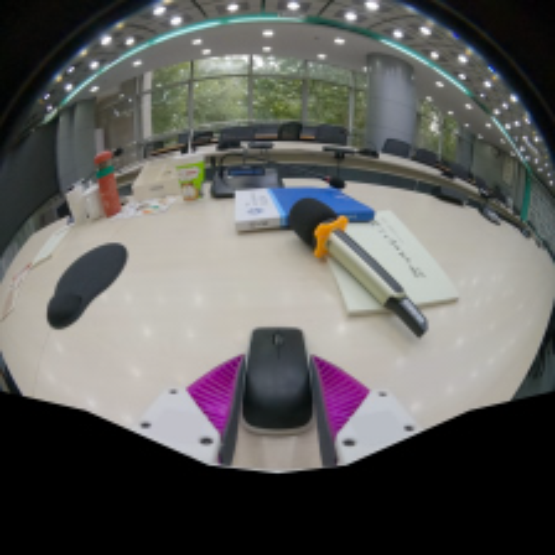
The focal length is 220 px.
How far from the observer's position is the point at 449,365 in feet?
0.58

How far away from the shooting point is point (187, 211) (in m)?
0.49

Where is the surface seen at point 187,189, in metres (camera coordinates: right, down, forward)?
(-0.239, -0.230, 0.504)

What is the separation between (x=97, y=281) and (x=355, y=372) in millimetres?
412

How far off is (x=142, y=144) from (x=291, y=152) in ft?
15.00

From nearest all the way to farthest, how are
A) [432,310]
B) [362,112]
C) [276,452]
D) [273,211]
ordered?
[276,452] < [432,310] < [273,211] < [362,112]

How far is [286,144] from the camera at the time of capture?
1.74 metres

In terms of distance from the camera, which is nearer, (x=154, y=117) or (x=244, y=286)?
(x=244, y=286)

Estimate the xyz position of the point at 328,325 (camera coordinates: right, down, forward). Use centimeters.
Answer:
(5.7, 5.5, 23.7)

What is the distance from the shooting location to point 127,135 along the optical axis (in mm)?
3343

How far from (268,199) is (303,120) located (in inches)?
209.26

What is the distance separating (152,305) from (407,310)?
315 millimetres

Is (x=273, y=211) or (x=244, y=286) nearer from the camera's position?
(x=244, y=286)

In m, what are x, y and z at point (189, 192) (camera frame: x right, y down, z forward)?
(-0.233, -0.224, 0.509)

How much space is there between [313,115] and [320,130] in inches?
98.39

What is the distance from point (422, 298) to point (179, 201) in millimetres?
625

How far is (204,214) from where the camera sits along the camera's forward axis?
1.558 feet

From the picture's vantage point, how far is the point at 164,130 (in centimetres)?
375.5

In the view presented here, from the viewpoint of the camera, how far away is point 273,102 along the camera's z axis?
387.3 centimetres

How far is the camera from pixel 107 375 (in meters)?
0.16

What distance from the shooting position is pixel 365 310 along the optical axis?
0.24 meters

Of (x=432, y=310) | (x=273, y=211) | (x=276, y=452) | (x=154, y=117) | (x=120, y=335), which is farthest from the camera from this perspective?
(x=154, y=117)

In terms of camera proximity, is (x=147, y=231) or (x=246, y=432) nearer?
(x=246, y=432)
